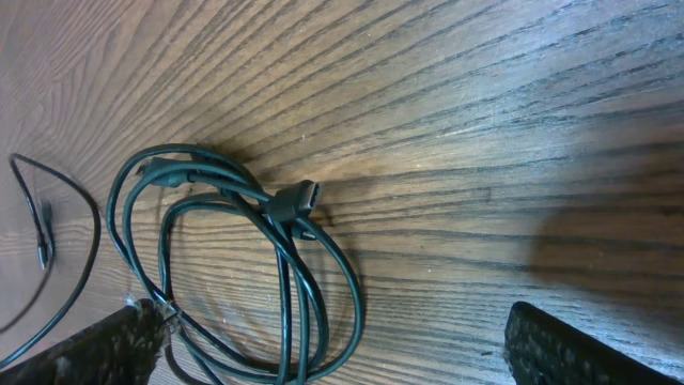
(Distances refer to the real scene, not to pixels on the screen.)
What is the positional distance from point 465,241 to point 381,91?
0.200 feet

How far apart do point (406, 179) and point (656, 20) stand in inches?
3.04

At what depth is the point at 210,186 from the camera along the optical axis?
0.658 feet

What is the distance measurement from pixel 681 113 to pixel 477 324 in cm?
8.4

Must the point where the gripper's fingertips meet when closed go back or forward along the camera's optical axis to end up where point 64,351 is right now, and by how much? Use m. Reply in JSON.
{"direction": "back", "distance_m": 0.031}

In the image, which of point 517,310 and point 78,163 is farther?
point 78,163

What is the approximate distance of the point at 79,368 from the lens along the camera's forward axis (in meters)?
0.07

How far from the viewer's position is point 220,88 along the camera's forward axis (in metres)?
0.18

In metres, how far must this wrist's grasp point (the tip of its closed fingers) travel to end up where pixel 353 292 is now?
0.05

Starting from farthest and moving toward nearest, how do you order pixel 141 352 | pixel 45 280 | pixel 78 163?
pixel 45 280
pixel 78 163
pixel 141 352

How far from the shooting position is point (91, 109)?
27.7cm

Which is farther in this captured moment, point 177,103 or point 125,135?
point 125,135

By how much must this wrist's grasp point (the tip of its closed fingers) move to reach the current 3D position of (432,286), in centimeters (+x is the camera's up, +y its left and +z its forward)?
(-0.1, -3.5, 3.5)

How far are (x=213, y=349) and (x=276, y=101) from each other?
0.580ft

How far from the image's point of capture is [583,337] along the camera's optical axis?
72 millimetres

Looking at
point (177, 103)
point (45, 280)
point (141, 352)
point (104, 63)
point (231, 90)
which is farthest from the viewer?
point (45, 280)

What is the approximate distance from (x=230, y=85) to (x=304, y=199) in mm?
83

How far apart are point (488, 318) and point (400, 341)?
4.0cm

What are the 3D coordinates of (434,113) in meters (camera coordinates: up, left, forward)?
(0.026, -0.032, 0.117)

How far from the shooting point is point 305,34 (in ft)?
0.47

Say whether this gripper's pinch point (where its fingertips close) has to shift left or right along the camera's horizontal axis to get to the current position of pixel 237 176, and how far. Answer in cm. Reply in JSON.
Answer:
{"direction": "left", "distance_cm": 4.8}

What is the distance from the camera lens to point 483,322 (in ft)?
0.40

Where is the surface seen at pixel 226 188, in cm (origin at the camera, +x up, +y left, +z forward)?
(0.1, 5.4, 16.6)

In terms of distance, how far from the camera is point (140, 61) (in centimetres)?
22.0

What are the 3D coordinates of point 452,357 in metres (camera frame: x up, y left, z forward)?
(-0.063, -0.043, 0.130)

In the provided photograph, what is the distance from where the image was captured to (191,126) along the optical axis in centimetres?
20.0

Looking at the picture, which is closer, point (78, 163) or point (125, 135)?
point (125, 135)
